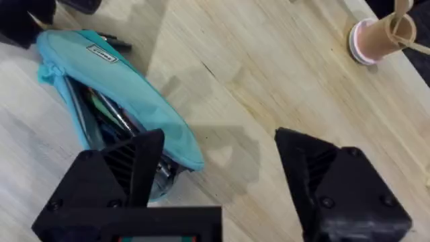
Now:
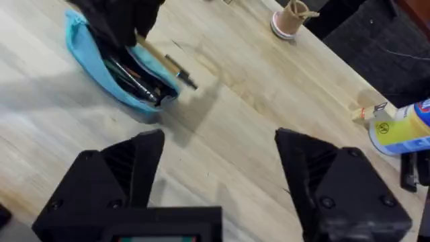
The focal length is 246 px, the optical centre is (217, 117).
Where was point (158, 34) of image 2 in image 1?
[185, 56]
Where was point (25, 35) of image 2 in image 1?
out of view
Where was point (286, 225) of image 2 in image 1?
out of view
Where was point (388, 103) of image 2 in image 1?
out of view
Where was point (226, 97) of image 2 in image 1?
[265, 151]
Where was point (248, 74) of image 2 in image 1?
[302, 117]
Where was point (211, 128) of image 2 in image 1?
[239, 195]
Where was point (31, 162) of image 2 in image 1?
out of view
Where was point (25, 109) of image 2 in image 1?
out of view
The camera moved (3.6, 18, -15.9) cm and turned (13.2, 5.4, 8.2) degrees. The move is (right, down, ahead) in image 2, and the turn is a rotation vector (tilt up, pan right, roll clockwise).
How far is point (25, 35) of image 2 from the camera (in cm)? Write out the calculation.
In image 1: out of view, so can't triangulate
Depth by eye ~ 44.4 cm
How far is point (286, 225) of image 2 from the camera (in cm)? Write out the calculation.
In image 1: out of view, so can't triangulate
Depth by eye ~ 50.0 cm
